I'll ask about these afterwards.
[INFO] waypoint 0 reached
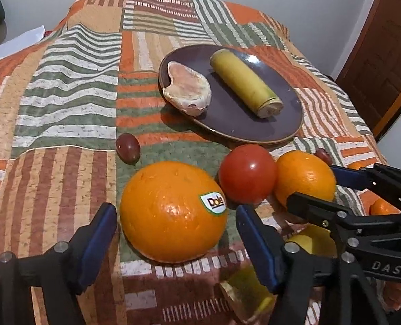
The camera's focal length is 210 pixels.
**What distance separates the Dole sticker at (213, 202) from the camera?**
4.4in

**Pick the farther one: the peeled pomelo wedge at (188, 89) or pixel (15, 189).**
The peeled pomelo wedge at (188, 89)

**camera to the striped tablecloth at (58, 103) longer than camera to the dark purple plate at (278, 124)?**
Nope

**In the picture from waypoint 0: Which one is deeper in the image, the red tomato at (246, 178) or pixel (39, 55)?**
Pixel (39, 55)

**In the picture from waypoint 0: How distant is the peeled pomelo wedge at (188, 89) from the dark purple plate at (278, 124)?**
4.6in

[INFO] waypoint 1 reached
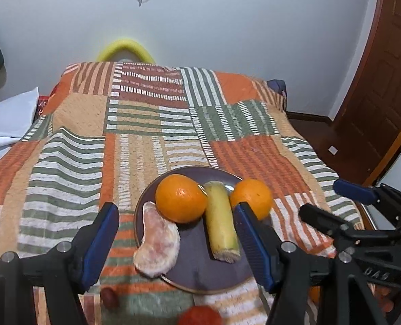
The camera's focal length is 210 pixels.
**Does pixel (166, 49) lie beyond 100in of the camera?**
Nope

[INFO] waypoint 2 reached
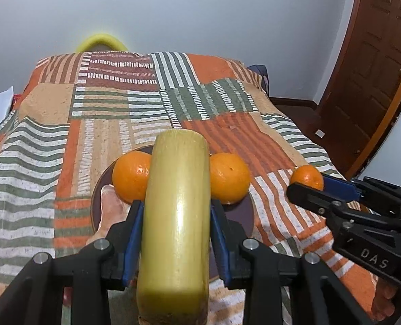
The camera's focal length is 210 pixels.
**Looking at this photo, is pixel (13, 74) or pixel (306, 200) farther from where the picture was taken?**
Pixel (13, 74)

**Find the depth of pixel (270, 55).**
57.8in

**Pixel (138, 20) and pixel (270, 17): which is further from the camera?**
Pixel (270, 17)

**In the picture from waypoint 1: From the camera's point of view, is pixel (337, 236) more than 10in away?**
Nope

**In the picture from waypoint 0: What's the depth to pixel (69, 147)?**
6.2in

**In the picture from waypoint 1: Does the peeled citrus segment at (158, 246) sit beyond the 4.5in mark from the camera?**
Yep

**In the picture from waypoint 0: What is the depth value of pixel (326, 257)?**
2.8in

